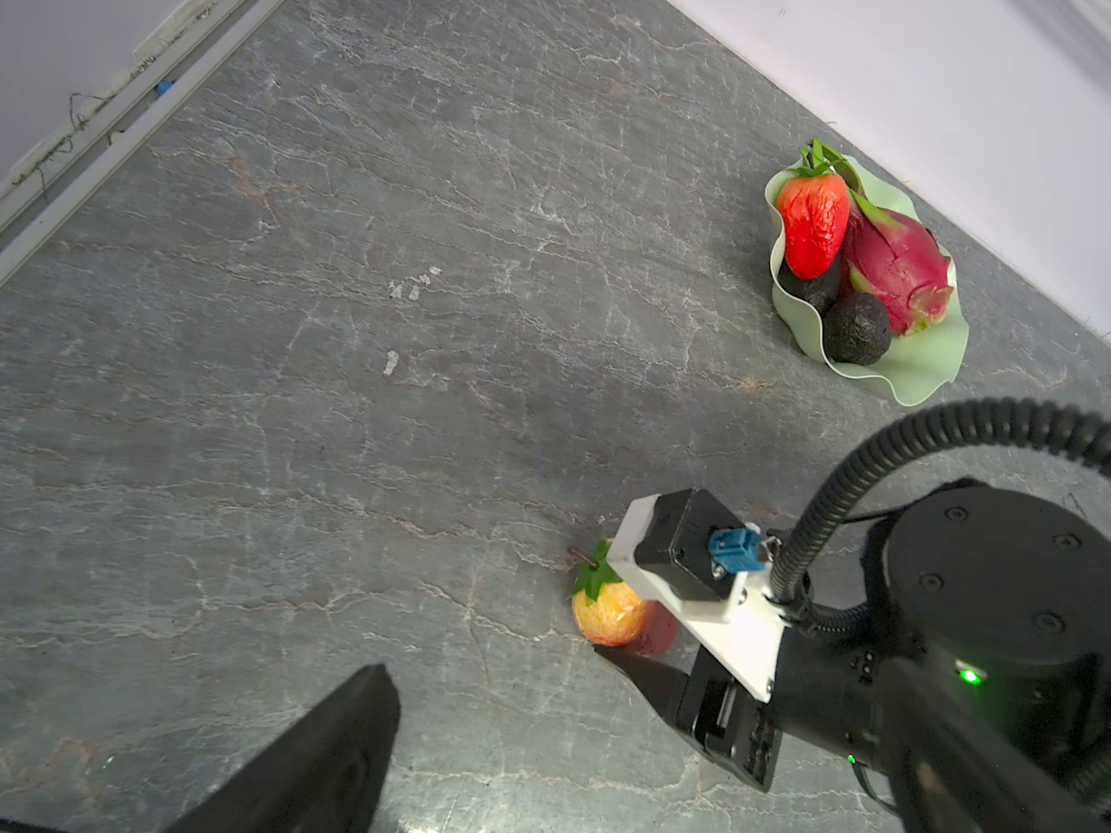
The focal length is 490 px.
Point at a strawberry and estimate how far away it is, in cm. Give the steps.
Pixel: (814, 197)
Edges: (778, 197), (847, 224)
Apparent size = √((847 - 778)² + (224 - 197)²) = 74 px
Real size ≈ 5.8 cm
Distance = focal length × real size / apparent size = 490 × 5.8 / 74 = 38.4 cm
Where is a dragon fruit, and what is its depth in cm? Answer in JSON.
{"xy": [896, 266], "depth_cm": 41.0}
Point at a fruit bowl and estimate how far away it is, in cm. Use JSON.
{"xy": [919, 364], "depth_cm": 44.2}
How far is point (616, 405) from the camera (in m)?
0.354
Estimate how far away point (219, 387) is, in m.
0.260
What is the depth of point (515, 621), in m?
0.287
